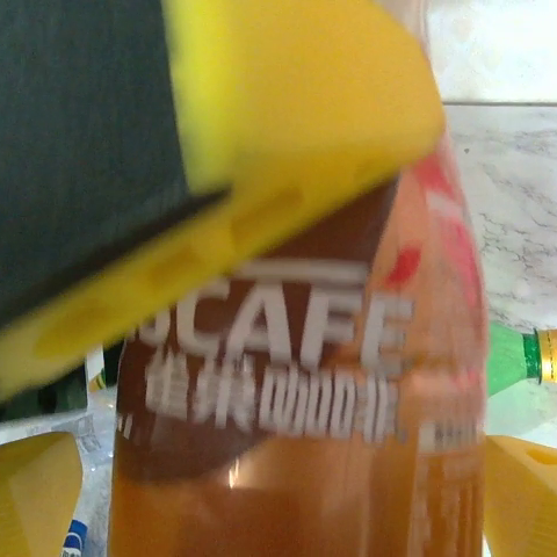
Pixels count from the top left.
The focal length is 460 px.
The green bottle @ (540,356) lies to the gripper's right.
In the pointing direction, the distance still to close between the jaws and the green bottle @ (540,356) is 0.145 m.
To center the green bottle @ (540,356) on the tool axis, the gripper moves 0.147 m to the right and 0.072 m down.
